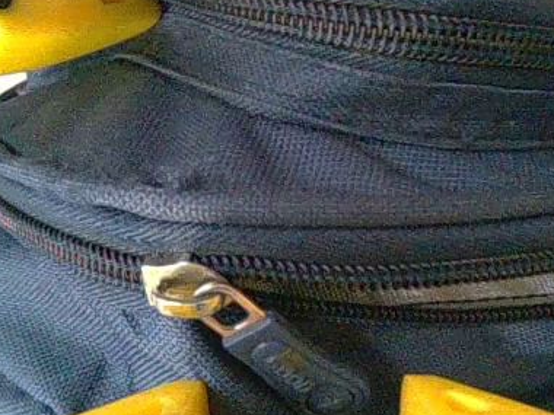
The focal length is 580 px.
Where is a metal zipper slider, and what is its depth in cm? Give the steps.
Location: (184, 290)
Edges: (147, 263), (356, 408)
Span in the image = √((356 - 147)² + (408 - 263)²) = 254 px
Actual span ≈ 4.1 cm
Depth = focal length · actual span / span in the image = 580 · 4.1 / 254 = 9.4 cm
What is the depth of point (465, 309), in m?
0.099
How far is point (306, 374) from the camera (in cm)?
8.9
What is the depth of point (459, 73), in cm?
9.7
